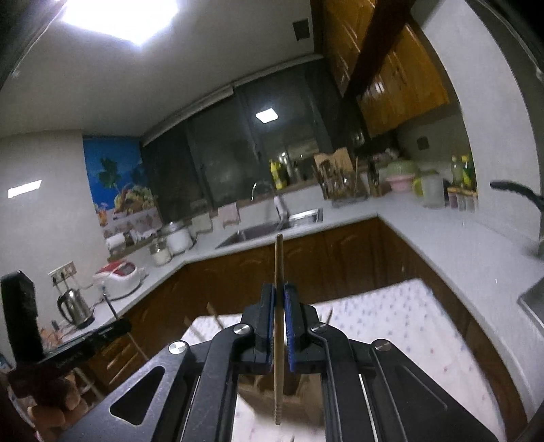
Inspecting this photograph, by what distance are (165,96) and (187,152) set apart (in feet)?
2.28

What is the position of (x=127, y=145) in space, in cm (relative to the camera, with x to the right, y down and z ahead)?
(-171.3, -101.3, 180.1)

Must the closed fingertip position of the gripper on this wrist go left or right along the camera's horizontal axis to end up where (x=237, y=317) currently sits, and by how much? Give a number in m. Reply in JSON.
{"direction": "left", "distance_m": 0.133}

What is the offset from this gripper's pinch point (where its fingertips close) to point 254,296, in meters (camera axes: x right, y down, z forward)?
(-0.162, 0.423, 1.345)

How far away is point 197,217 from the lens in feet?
6.49

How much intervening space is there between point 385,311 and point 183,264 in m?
1.43

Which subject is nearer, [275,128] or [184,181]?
[275,128]

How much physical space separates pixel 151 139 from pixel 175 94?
761 millimetres

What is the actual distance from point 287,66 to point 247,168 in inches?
44.52

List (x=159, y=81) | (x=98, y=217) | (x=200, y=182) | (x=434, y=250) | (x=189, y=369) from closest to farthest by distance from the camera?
(x=189, y=369) < (x=434, y=250) < (x=159, y=81) < (x=98, y=217) < (x=200, y=182)

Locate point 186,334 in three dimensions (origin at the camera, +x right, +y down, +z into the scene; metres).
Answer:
(-0.313, 0.350, 0.619)

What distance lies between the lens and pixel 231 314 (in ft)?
5.16

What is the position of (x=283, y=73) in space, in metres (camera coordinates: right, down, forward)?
(0.069, -1.547, 1.601)

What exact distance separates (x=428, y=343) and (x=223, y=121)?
224.6 cm

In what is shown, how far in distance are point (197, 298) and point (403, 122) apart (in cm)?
185.8

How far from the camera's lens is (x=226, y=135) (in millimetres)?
1903

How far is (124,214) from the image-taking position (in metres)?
1.68

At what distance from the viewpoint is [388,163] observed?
146.9 centimetres

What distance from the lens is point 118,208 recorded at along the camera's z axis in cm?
160.8

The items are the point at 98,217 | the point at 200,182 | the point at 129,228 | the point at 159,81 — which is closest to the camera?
the point at 159,81

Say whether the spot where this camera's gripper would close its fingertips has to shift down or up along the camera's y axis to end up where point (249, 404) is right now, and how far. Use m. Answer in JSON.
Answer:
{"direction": "down", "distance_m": 0.276}

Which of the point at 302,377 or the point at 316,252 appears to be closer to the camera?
the point at 302,377

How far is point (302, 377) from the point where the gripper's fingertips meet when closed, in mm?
180

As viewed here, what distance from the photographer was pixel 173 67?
1100mm

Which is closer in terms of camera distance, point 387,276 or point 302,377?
point 302,377

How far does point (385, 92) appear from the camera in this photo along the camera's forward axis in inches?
35.33

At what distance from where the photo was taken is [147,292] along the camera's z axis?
1084mm
